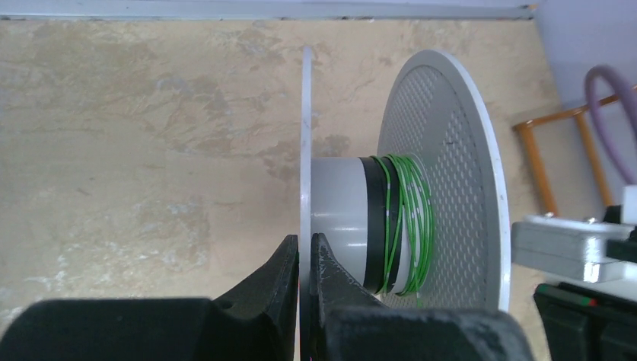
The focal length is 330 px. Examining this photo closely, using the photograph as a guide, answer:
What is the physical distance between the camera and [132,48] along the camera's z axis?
378 mm

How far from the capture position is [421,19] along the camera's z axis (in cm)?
55.4

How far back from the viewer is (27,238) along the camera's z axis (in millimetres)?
314

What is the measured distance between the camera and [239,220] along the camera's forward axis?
0.39m

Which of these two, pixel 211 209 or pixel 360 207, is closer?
pixel 360 207

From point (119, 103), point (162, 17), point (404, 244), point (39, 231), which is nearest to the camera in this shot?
point (404, 244)

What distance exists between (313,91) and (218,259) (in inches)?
10.16

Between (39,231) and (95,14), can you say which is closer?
(39,231)

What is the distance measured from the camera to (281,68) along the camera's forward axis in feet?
1.45

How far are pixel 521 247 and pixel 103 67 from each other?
428 mm

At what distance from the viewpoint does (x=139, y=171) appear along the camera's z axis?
359 mm

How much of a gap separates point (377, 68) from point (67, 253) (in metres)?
0.45

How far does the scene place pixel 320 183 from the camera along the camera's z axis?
0.16m

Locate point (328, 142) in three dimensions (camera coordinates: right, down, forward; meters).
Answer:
(0.013, -0.051, 0.448)

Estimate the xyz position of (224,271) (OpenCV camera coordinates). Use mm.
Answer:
(-108, 103, 372)

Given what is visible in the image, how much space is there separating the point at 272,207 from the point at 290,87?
6.44 inches

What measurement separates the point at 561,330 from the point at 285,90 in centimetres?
37.7

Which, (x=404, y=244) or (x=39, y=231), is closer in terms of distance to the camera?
(x=404, y=244)

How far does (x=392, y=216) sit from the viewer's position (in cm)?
15.9

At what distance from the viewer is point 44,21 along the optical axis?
35.1cm

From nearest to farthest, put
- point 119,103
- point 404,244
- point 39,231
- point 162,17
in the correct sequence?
point 404,244
point 39,231
point 119,103
point 162,17

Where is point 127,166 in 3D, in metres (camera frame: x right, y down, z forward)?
(-0.207, -0.015, 0.355)

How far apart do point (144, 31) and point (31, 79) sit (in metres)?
0.12
